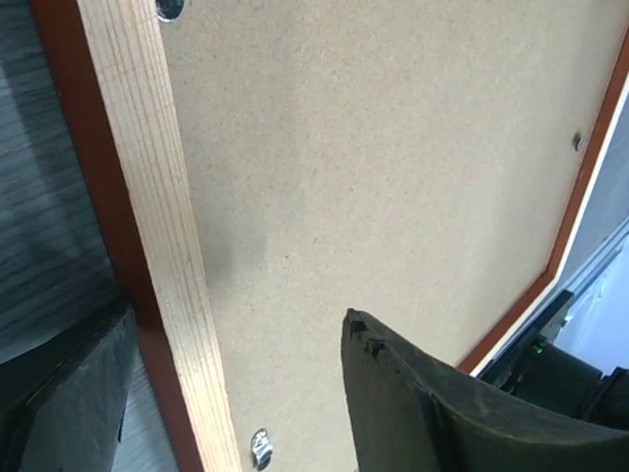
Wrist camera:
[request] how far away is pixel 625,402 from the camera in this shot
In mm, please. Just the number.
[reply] 486
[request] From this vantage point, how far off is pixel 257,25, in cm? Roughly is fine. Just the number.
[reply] 13
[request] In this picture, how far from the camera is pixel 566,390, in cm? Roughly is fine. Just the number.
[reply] 52
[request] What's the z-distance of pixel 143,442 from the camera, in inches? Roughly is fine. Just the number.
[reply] 7
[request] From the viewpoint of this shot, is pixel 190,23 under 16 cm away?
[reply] Yes
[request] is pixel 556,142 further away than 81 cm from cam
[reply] No
